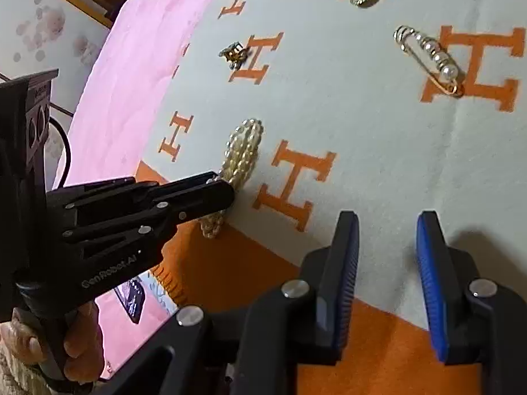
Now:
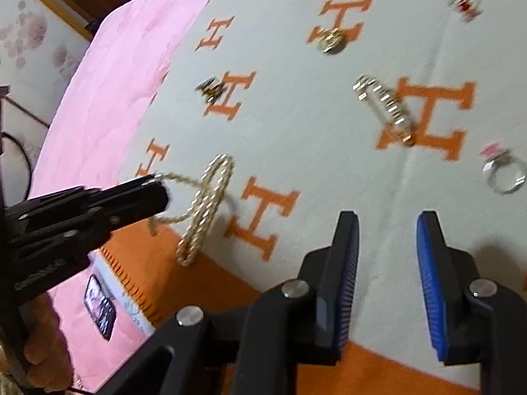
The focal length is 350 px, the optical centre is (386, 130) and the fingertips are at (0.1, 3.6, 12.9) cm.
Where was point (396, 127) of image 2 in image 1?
[442, 77]
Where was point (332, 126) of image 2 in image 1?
[369, 81]
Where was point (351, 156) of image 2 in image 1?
[393, 111]
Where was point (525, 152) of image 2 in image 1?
out of view
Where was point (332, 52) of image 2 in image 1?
[365, 5]
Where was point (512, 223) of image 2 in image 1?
out of view
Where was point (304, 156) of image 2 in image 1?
[340, 115]
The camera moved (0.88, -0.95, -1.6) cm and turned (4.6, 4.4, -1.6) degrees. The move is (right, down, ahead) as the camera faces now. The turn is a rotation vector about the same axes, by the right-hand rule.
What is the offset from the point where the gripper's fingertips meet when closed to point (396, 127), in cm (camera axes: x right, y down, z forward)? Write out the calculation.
Same point in image 1: (442, 77)
Lens distortion: small
Corrected for the turn = (442, 77) rotated by (-4.6, -4.4, 1.6) degrees = (415, 107)
Parallax in y = 107 − 127 = -20 px
Pixels from centre = 107 − 130 = -23 px
Depth = (focal length × move down − pixels from centre × move ahead) / parallax = (350 × (-0.95) − (-23) × (-1.6)) / (-20) = (-332.5 − 36.8) / (-20) = -369.3 / (-20) = 18.5 cm
Right of the camera = (x − centre x) × depth / focal length = (396 − 386) × 18.5 / 350 = 0.5 cm
Down from the camera = (y − centre y) × depth / focal length = (127 − 130) × 18.5 / 350 = -0.2 cm
From the fingertips = (right, down, depth) − fingertips = (0.5, -0.2, 18.5) − (0.1, 3.6, 12.9) = (0.4, -3.8, 5.6) cm
If I closed now, would that point be between the fingertips? no
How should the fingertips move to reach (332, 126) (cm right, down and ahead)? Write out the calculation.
Same point in image 1: (369, 81)
Lens distortion: small
Corrected for the turn = (369, 81) rotated by (-4.6, -4.4, 1.6) degrees = (343, 108)
Parallax in y = 108 − 126 = -18 px
Pixels from centre = 108 − 130 = -22 px
Depth = (focal length × move down − pixels from centre × move ahead) / parallax = (350 × (-0.95) − (-22) × (-1.6)) / (-18) = (-332.5 − 35.2) / (-18) = -367.7 / (-18) = 20.4 cm
Right of the camera = (x − centre x) × depth / focal length = (332 − 386) × 20.4 / 350 = -3.1 cm
Down from the camera = (y − centre y) × depth / focal length = (126 − 130) × 20.4 / 350 = -0.2 cm
From the fingertips = (right, down, depth) − fingertips = (-3.1, -0.2, 20.4) − (0.1, 3.6, 12.9) = (-3.2, -3.8, 7.5) cm
If I closed now, would that point be between the fingertips? no
